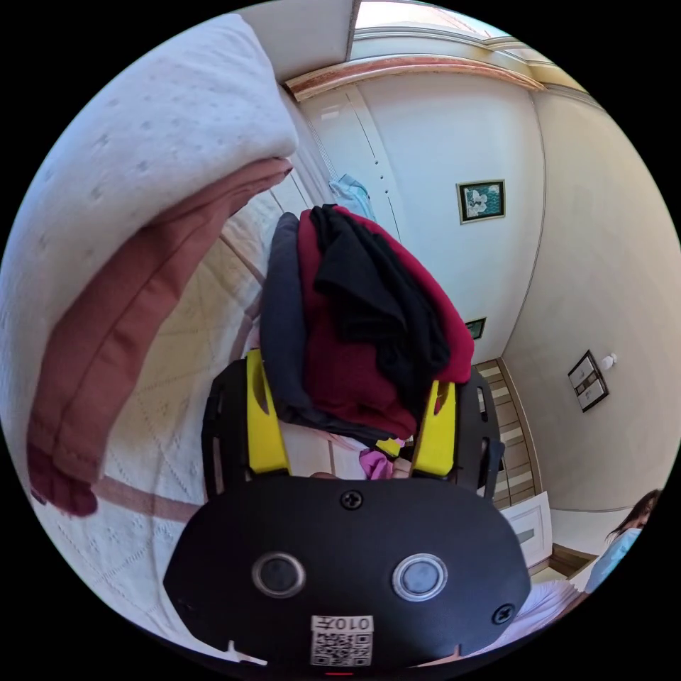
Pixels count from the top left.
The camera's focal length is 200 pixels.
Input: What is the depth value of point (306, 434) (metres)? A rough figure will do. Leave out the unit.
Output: 0.22
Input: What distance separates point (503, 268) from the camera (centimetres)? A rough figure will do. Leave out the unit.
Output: 205
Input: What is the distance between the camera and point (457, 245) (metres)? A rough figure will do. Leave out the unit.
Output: 1.88
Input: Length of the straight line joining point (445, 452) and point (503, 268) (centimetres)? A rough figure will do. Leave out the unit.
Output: 313
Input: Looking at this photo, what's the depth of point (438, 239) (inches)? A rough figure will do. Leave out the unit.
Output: 73
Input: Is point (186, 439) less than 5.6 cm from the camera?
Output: no
